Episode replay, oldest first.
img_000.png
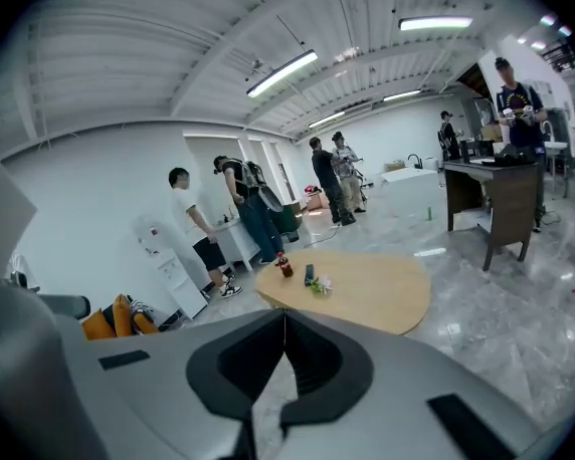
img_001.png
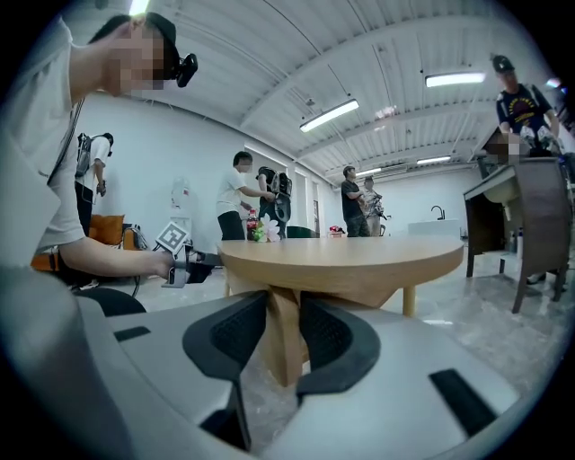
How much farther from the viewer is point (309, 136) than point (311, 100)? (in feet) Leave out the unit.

4.7

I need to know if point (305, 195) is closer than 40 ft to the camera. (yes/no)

Yes

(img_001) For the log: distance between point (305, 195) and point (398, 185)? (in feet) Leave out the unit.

11.9

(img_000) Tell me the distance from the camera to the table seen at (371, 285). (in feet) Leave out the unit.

1.9

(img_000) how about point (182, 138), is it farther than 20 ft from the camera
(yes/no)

No

